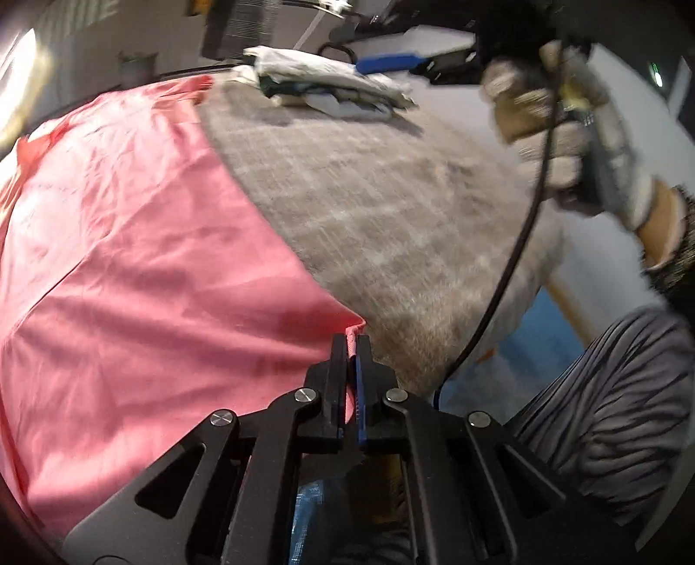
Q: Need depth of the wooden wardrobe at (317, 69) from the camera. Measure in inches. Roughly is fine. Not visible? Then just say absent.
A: absent
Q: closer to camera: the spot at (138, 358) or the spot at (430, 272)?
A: The spot at (138, 358).
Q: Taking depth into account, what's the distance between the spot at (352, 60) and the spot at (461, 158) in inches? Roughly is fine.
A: About 34 inches.
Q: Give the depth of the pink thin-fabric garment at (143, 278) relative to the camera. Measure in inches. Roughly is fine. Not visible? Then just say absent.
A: About 5 inches.
